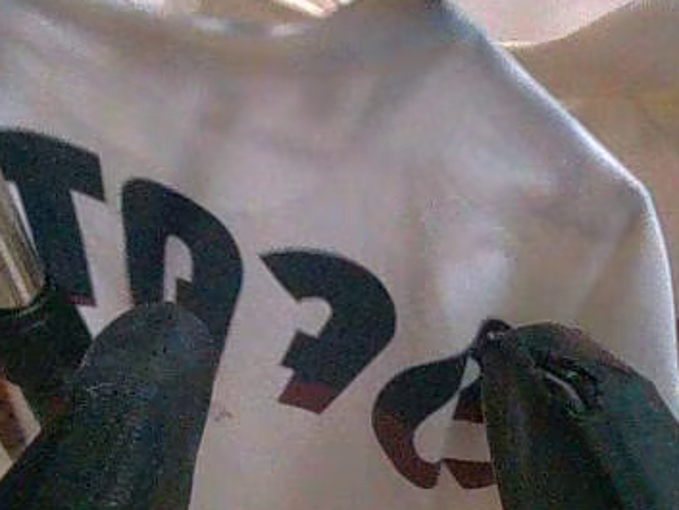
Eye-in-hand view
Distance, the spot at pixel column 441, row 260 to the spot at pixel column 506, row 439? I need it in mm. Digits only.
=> 176
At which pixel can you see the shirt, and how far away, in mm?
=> column 289, row 153, 275 mm
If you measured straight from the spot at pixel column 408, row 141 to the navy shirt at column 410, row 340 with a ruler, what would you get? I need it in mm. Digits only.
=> not visible
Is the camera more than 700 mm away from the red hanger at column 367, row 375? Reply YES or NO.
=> can't see any red hanger
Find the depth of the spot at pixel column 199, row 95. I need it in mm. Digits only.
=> 273
